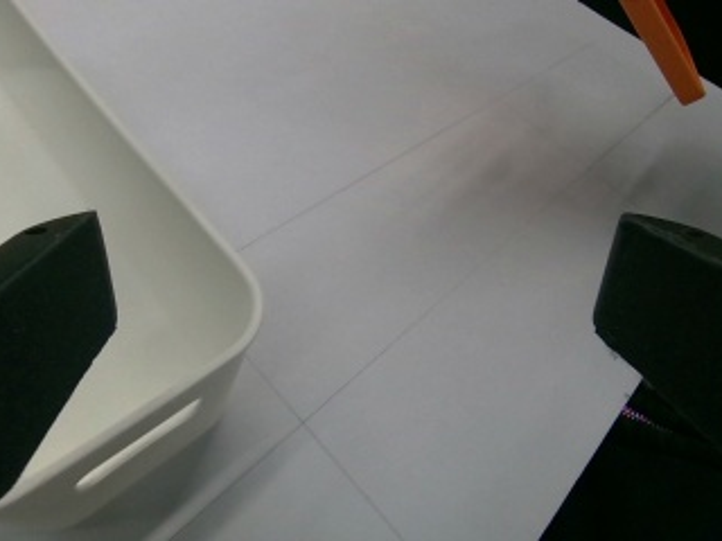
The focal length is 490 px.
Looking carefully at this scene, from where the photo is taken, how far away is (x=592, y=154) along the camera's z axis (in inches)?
15.95

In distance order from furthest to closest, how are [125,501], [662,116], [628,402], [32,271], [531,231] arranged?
[662,116] → [531,231] → [628,402] → [125,501] → [32,271]

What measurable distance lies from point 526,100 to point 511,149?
0.242 feet

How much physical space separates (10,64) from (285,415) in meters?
0.245

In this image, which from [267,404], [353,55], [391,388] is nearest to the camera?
[267,404]

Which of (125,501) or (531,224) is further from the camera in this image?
(531,224)

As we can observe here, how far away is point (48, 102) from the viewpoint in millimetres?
224

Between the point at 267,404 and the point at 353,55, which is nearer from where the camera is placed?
the point at 267,404

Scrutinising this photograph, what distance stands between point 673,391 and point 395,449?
6.58 inches

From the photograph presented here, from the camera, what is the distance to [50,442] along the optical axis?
0.188m

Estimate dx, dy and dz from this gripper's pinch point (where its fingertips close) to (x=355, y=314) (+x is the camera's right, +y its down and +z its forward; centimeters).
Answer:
(0.0, 2.8, 15.5)

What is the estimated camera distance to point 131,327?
0.726 feet

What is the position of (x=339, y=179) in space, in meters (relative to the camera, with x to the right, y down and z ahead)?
(-0.014, -0.058, 0.313)

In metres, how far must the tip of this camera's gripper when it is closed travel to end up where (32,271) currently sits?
0.060

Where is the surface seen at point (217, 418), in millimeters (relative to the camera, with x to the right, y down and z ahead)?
(-59, 61, 198)

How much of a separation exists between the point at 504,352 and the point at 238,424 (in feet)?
0.490

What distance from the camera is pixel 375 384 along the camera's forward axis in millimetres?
244

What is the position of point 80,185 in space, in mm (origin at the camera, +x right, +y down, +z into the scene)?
(-149, -45, 248)

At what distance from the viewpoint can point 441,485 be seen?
0.744 ft

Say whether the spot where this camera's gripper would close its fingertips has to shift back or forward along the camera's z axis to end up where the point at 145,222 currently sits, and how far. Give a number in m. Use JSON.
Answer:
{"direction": "forward", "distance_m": 0.086}

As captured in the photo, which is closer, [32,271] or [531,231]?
[32,271]

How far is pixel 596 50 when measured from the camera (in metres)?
0.505

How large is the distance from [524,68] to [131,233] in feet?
1.241

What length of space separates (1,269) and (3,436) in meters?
0.022

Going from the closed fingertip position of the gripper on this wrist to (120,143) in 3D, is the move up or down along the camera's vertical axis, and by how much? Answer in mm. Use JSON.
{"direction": "up", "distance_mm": 42}

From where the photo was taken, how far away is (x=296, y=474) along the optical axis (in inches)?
8.29

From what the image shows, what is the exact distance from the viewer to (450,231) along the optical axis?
12.43 inches
